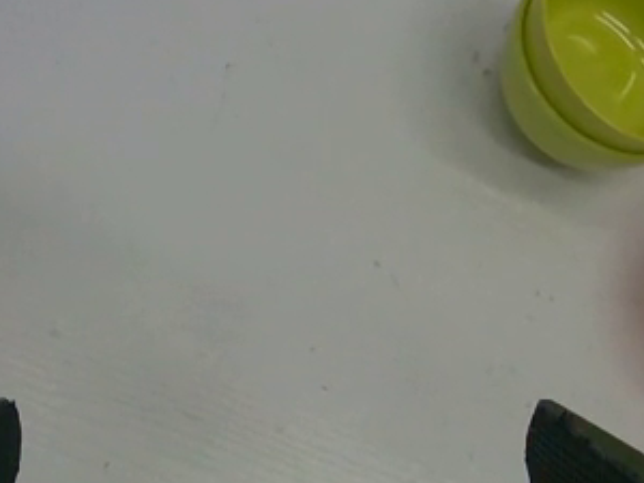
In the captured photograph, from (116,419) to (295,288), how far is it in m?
0.10

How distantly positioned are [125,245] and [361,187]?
4.76 inches

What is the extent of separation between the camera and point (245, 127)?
16.55 inches

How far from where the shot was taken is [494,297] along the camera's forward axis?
42.4 cm

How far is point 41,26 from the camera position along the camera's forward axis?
0.41 m

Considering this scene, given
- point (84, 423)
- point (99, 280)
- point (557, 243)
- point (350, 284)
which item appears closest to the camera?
point (84, 423)

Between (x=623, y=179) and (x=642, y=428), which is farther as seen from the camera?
(x=623, y=179)

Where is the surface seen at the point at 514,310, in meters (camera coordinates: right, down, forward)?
(0.097, 0.035, 0.425)

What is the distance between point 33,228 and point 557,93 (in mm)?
246

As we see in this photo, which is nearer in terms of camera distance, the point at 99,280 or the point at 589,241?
the point at 99,280

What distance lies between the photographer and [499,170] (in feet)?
1.48

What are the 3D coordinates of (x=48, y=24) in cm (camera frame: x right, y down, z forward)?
(-13.2, -10.4, 41.2)

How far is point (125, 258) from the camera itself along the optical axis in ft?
1.26

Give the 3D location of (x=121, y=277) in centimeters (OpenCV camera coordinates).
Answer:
(-9.1, 1.7, 37.9)

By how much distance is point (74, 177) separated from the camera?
0.39 m

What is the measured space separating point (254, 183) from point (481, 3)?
0.18m

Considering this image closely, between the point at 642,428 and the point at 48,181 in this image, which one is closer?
the point at 48,181

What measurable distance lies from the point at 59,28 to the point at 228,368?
184 mm

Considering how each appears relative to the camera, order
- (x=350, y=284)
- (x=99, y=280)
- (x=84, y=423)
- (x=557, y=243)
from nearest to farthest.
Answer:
(x=84, y=423) → (x=99, y=280) → (x=350, y=284) → (x=557, y=243)

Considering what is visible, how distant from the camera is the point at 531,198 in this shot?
450 mm

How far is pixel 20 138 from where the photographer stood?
0.39 metres

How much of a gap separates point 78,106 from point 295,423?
0.595ft

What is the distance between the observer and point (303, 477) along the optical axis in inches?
14.53
